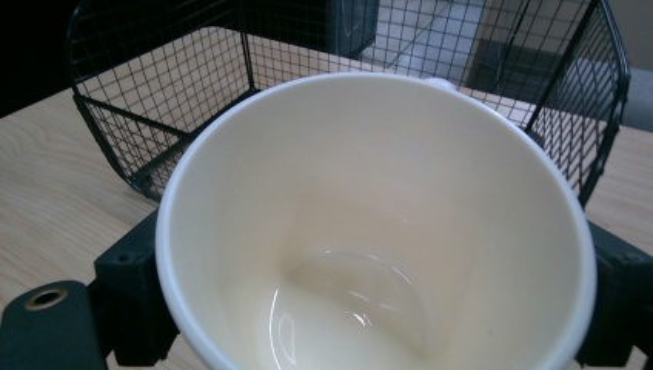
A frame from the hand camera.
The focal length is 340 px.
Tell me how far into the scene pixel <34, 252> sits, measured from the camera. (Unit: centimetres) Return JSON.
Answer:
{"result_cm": 27.4}
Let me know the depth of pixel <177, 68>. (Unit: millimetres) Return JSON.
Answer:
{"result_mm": 502}
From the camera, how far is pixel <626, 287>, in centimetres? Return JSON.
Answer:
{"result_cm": 6.1}
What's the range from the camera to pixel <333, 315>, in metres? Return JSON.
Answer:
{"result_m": 0.119}
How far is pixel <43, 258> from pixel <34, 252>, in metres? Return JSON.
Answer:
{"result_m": 0.013}
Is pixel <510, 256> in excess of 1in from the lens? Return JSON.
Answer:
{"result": true}
